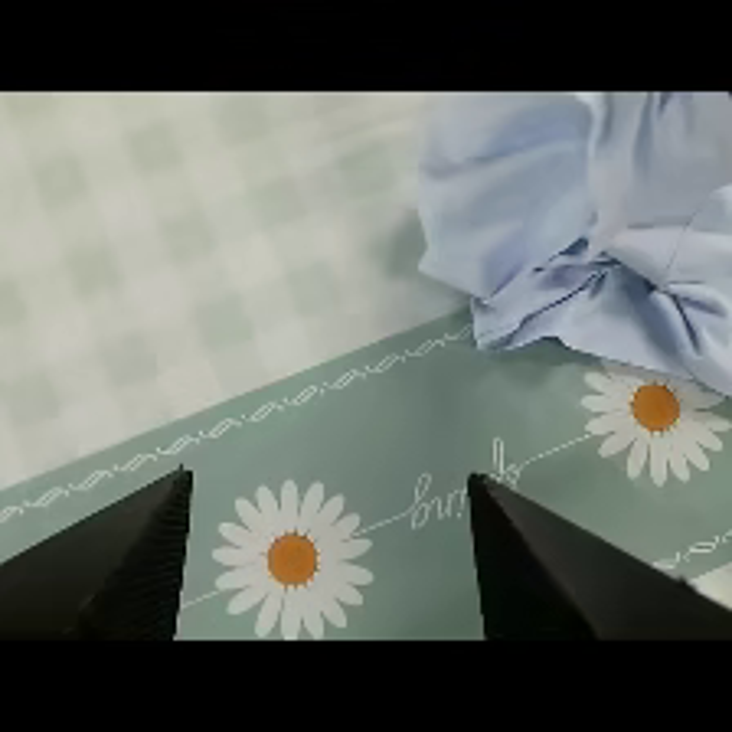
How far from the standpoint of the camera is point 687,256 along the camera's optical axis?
61.7 centimetres

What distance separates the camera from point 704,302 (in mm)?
627

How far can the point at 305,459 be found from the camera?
60.1 cm

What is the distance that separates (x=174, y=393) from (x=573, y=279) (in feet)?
1.091

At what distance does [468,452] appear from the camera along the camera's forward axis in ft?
2.011

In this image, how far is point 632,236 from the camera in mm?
635

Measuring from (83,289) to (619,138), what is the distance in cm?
45.8

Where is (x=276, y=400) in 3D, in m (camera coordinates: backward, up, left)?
(-0.606, -0.016, 0.050)

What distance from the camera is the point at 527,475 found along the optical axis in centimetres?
61.4

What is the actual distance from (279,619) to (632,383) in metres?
0.335

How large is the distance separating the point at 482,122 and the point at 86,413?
1.302 ft

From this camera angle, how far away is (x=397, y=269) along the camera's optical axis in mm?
630

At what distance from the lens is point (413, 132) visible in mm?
649

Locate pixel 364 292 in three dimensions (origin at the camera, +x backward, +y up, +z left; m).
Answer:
(-0.625, 0.069, -0.019)

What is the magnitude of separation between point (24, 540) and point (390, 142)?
0.422 m

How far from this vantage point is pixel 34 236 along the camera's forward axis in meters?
0.609

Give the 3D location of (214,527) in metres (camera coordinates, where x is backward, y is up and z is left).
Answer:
(-0.588, -0.111, 0.095)

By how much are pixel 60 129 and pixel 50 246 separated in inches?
3.82
